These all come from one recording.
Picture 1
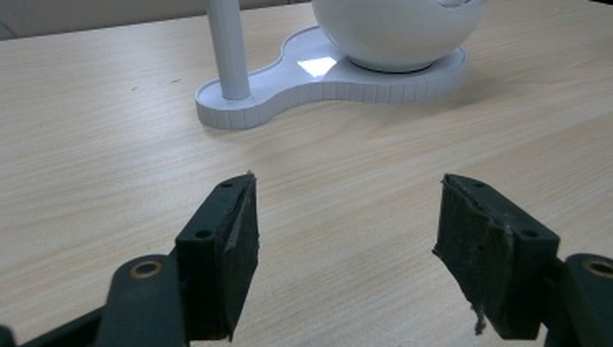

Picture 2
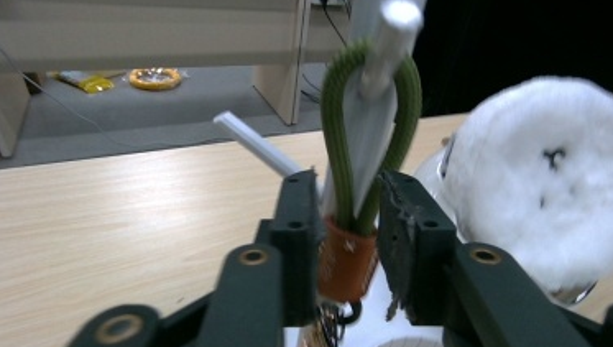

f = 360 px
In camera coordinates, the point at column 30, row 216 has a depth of 293 mm.
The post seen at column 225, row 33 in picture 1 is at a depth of 222 mm.
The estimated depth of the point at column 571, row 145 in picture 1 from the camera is 221 mm.
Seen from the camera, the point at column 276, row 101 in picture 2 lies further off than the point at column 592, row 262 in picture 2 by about 1614 mm.
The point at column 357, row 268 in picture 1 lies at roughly 149 mm from the camera.
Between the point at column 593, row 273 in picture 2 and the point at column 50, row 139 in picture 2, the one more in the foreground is the point at column 593, row 273 in picture 2.
